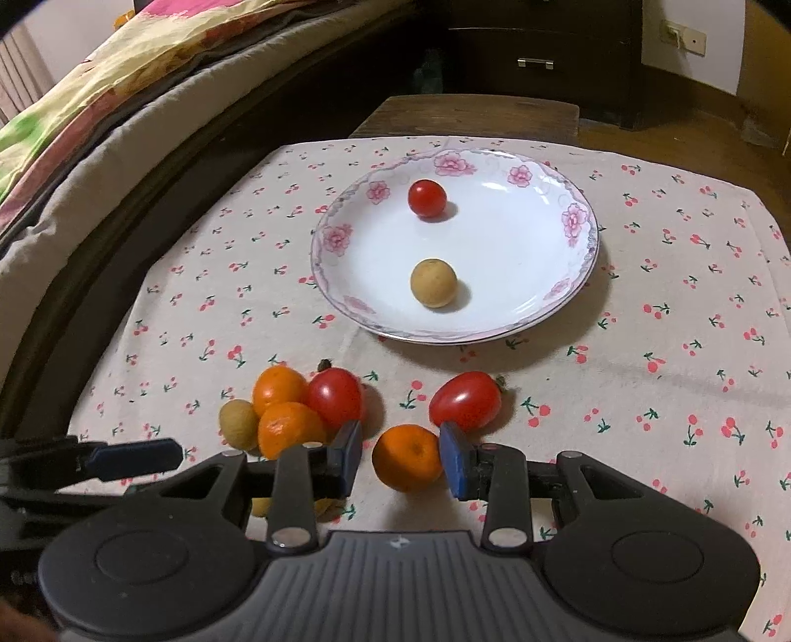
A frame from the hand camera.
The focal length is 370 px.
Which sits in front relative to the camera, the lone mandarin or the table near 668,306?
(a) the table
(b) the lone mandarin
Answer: (b)
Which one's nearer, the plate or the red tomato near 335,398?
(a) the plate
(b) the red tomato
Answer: (b)
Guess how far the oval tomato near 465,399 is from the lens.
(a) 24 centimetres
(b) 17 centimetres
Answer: (b)
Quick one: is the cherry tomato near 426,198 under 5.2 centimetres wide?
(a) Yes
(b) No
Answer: (a)
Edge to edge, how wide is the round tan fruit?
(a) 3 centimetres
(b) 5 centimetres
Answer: (a)
